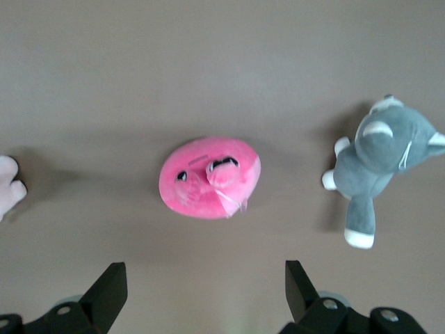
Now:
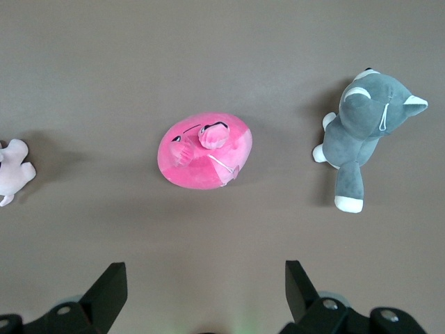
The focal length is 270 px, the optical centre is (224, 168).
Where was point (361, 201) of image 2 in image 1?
[372, 237]
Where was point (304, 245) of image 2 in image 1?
[307, 270]
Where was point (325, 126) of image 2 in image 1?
[337, 152]
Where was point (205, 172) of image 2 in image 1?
[211, 206]
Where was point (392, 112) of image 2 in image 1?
[414, 151]
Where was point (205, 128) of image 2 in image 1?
[214, 165]
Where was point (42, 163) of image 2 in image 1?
[33, 181]
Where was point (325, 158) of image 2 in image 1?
[335, 186]
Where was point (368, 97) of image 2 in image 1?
[391, 135]
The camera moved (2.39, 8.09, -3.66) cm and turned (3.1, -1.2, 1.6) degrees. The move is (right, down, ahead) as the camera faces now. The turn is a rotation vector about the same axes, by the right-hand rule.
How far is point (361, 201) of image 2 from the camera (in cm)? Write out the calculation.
Match in image 1: (372, 237)
Lens distortion: small
Corrected for the turn = (372, 237) rotated by (-3.1, 1.2, -1.6) degrees = (384, 249)
Shift in y = 249 − 201 = 48 px
Pixels from centre = 249 − 168 = 81 px
Depth = (focal length × move down − pixels from centre × move ahead) / shift = (270 × 8.09 − 81 × (-3.66)) / 48 = (2184.3 − (-296.46)) / 48 = 2480.76 / 48 = 51.7 cm
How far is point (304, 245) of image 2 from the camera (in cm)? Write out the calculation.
Match in image 1: (307, 270)
Lens distortion: small
Corrected for the turn = (307, 270) rotated by (-3.1, 1.2, -1.6) degrees = (318, 285)
Shift in y = 285 − 245 = 40 px
Pixels from centre = 285 − 168 = 117 px
Depth = (focal length × move down − pixels from centre × move ahead) / shift = (270 × 8.09 − 117 × (-3.66)) / 40 = (2184.3 − (-428.22)) / 40 = 2612.52 / 40 = 65.3 cm
